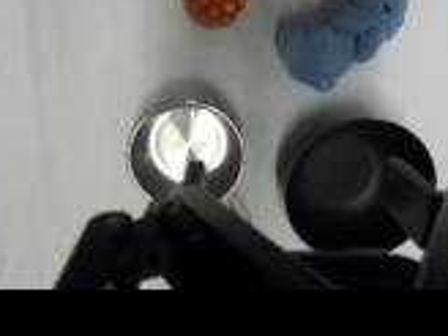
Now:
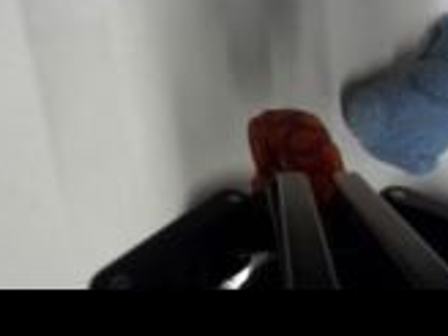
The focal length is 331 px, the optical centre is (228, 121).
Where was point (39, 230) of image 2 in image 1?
[18, 110]
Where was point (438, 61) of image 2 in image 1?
[345, 3]
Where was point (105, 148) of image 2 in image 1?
[82, 46]
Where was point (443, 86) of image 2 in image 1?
[344, 20]
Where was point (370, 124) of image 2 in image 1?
[291, 46]
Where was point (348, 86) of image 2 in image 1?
[282, 18]
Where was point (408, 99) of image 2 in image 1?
[320, 29]
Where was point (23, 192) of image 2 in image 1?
[7, 75]
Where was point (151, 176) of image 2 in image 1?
[118, 74]
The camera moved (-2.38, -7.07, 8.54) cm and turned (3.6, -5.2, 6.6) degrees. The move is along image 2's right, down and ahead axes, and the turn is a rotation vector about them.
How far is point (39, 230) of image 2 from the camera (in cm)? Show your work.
Match in image 1: (18, 110)
Lens distortion: small
Without the rotation = (18, 110) rotated by (-3.6, 5.2, -6.6) degrees = (59, 152)
Parallax in y = 152 − 230 = -78 px
Pixels from centre = 152 − 121 = 31 px
Depth = (focal length × move down − pixels from centre × move ahead) / parallax = (331 × (-7.07) − 31 × 8.54) / (-78) = (-2340.17 − 264.74) / (-78) = -2604.91 / (-78) = 33.4 cm
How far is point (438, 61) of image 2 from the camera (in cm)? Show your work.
Match in image 1: (345, 3)
Lens distortion: small
Without the rotation = (345, 3) rotated by (-3.6, 5.2, -6.6) degrees = (363, 8)
Parallax in x = 363 − 438 = -75 px
Pixels from centre = 363 − 228 = 135 px
Depth = (focal length × move right − pixels from centre × move ahead) / parallax = (331 × (-2.38) − 135 × 8.54) / (-75) = (-787.78 − 1152.9) / (-75) = -1940.68 / (-75) = 25.9 cm
